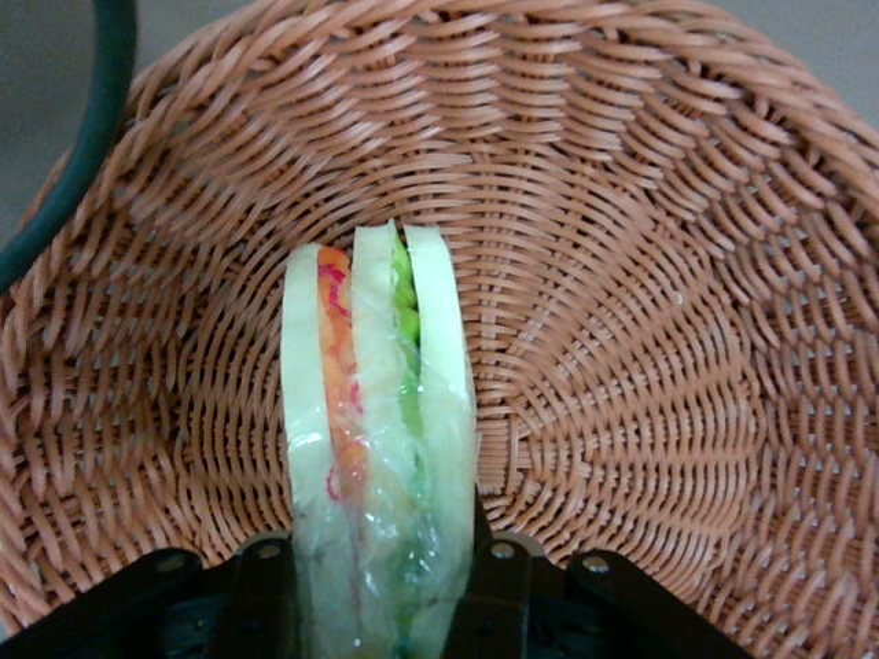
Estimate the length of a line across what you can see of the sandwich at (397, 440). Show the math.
True size: about 4.7 cm
Endpoints: (287, 448), (475, 435)
Size in pixels = sqrt((475 - 287)^2 + (448 - 435)^2) = 188 px
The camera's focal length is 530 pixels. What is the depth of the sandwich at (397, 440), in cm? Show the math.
Distance from the camera = focal length * true size / size in pixels = 530 * 4.7 / 188 = 13.2 cm
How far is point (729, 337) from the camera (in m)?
0.191
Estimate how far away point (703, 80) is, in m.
0.144
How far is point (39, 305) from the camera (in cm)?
14.7
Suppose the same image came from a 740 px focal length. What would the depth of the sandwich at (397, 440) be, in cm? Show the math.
Distance from the camera = focal length * true size / size in pixels = 740 * 4.7 / 188 = 18.5 cm
